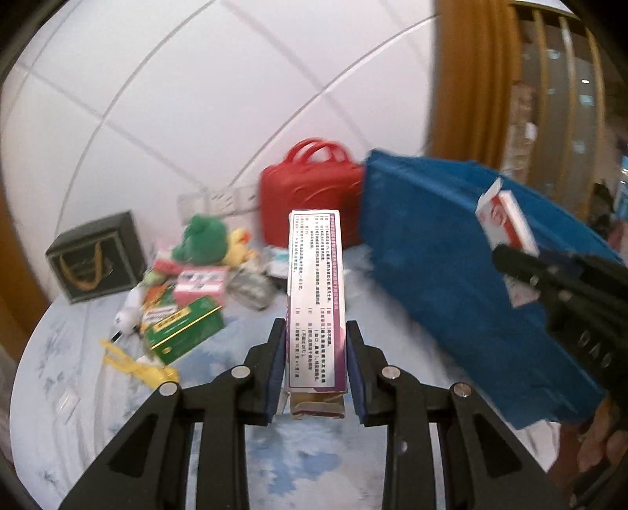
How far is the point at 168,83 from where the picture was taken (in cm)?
36.6

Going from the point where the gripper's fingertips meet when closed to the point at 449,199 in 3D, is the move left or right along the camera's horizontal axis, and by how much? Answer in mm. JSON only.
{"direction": "right", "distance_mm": 175}

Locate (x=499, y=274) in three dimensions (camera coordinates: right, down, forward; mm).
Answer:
(219, 12, 221)

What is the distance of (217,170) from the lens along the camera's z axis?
54.6 centimetres

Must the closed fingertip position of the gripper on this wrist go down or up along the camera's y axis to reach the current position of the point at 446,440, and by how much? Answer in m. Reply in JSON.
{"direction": "down", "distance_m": 0.022}

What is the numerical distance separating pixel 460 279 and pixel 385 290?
233 millimetres

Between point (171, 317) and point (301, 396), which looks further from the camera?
point (171, 317)

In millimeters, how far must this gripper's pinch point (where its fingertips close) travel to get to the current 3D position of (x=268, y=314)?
345

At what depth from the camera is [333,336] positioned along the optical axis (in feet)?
0.360

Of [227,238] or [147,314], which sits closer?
[147,314]

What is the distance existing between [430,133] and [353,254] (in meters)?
0.548

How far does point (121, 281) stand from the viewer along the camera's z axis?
18.18 inches

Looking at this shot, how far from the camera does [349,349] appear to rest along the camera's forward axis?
0.096 meters

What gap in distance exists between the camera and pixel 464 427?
0.152ft

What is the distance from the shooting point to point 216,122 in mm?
475

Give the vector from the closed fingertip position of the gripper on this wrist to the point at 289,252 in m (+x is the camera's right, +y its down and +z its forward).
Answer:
(-0.012, -0.041, 0.002)

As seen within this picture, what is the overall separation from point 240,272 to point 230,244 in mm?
86

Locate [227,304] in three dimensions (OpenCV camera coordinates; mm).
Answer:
(-175, 83, 473)

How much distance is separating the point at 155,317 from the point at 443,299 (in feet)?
1.696

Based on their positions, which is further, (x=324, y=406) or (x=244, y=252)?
(x=244, y=252)

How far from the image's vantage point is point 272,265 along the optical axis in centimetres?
51.4

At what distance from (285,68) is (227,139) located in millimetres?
238

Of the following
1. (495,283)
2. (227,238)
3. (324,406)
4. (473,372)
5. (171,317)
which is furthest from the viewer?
(227,238)

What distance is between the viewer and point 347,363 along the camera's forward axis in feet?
0.309

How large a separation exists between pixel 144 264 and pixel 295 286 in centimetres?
59.7

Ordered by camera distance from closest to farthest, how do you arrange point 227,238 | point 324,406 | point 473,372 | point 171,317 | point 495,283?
point 324,406
point 495,283
point 473,372
point 171,317
point 227,238

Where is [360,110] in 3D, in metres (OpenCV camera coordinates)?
(0.142, -0.446, 0.592)
